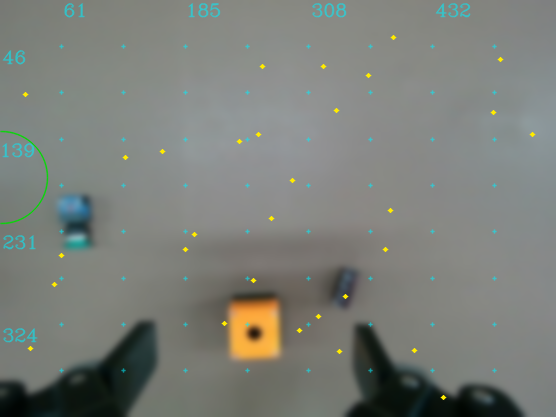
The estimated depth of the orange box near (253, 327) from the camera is 503 mm.
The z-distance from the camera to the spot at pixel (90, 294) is 536 mm.
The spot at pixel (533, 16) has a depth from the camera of 531 mm.
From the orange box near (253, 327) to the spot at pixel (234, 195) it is 205 mm.
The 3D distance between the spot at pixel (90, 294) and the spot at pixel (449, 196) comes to 606 mm.
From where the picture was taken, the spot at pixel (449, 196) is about 554 mm away.
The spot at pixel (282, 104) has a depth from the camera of 522 mm.
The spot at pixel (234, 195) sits 532 mm from the camera.
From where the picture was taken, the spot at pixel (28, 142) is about 505 mm away.
